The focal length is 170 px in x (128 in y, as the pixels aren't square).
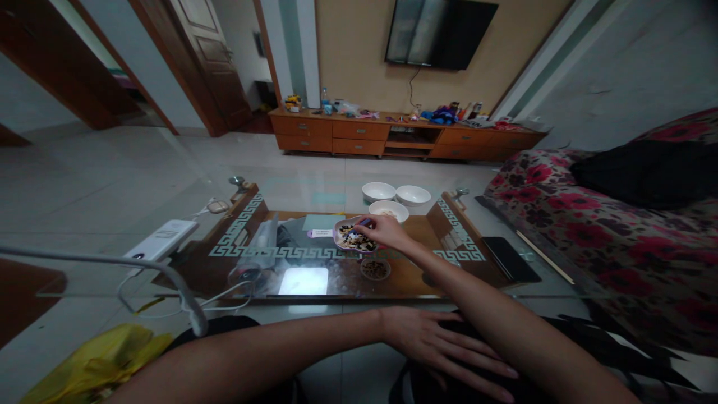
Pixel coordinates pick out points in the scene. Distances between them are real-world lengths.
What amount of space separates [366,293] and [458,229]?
0.446m

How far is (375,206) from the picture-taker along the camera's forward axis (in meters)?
0.558

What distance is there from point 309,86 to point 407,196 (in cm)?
182.2

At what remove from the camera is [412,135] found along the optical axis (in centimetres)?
209.1

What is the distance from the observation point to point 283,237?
72.1cm

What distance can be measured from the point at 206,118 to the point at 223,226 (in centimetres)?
226.1

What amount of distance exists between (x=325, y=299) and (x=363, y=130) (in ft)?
5.375

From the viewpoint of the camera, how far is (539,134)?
71.73 inches

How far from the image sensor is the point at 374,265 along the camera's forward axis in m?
0.742

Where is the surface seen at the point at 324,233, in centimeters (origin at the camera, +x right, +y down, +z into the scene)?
(-7.9, 10.5, 44.4)

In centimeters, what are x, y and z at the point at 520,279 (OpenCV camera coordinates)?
(39.4, 24.5, 41.8)

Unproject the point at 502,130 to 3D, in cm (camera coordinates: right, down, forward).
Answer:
(144.7, -94.6, 172.3)

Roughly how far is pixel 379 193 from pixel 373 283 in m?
0.448

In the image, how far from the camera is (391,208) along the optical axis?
0.560 m

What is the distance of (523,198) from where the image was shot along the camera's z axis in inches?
41.03

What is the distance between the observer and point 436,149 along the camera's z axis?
1.864 m

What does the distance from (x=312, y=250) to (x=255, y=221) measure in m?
0.550

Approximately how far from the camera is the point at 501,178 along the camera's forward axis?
4.131ft

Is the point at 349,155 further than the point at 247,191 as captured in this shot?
Yes
